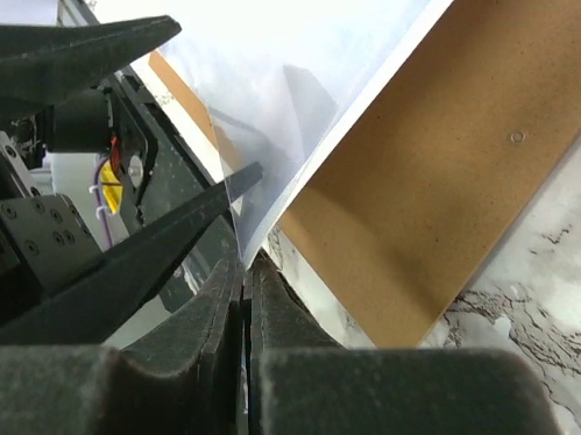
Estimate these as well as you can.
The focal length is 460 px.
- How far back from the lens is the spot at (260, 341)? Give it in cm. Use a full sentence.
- The spot at (260, 341) is at a depth of 8.1 centimetres.
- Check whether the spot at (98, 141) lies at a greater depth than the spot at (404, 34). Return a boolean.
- True
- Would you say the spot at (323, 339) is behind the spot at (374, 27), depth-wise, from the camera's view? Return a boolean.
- False
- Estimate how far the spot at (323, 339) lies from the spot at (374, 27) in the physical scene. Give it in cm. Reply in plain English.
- Straight-line distance, the spot at (374, 27) to the spot at (323, 339): 14.2 centimetres.
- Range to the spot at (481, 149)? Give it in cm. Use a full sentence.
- Judging by eye, the spot at (481, 149) is 15.1 centimetres from the camera.
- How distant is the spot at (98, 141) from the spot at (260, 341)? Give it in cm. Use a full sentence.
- The distance separating the spot at (260, 341) and the spot at (98, 141) is roughly 40.0 centimetres.
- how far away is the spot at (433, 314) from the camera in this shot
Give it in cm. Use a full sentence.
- The spot at (433, 314) is at a depth of 17.1 centimetres.
